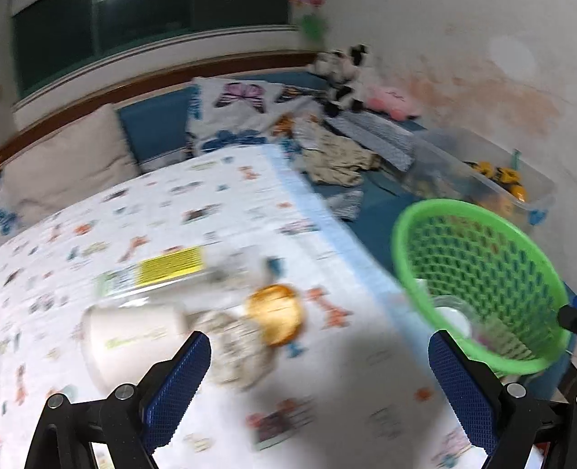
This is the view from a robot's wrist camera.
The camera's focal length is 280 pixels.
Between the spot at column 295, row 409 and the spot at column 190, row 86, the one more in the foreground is the spot at column 295, row 409.
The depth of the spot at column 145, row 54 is 1323 mm.
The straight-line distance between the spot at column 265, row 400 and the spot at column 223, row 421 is 38 mm.
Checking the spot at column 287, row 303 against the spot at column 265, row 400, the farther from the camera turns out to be the spot at column 287, row 303.
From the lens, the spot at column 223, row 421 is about 173 mm away.
